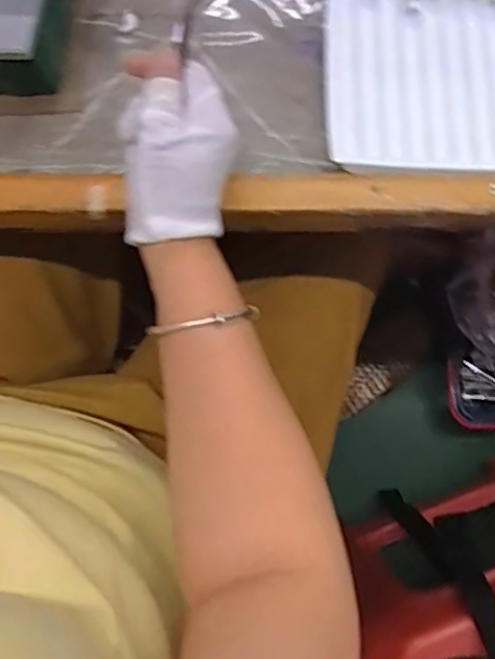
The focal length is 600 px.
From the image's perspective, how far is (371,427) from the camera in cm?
107.9

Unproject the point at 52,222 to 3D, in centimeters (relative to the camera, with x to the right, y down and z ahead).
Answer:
(-13.0, -7.8, 43.3)

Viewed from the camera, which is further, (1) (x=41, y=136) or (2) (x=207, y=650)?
(1) (x=41, y=136)

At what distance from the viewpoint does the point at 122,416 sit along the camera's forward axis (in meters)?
0.472

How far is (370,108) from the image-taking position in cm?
40.7

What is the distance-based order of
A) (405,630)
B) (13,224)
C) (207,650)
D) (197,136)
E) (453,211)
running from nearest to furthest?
(207,650) → (197,136) → (453,211) → (13,224) → (405,630)

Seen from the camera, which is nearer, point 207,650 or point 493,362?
point 207,650

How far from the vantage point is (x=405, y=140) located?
1.315 ft

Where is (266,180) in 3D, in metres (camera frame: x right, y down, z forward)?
(0.014, -0.105, 0.406)

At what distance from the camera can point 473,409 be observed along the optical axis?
3.203 ft

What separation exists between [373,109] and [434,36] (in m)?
0.090

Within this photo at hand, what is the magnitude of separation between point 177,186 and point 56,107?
17.7 cm

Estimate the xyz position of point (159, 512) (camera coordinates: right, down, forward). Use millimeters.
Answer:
(-49, 107, 417)

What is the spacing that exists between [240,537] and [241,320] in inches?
4.41

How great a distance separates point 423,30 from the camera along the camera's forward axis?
1.384 feet

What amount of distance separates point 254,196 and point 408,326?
2.404 feet

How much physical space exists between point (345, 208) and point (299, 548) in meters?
0.206

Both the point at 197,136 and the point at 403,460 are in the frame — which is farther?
the point at 403,460

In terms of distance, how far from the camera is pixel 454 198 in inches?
15.33

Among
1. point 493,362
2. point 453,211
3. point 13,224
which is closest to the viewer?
point 453,211

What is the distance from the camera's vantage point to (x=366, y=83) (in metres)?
0.412

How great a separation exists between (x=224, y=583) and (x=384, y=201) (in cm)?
24.1

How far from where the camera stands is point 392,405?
1.088m
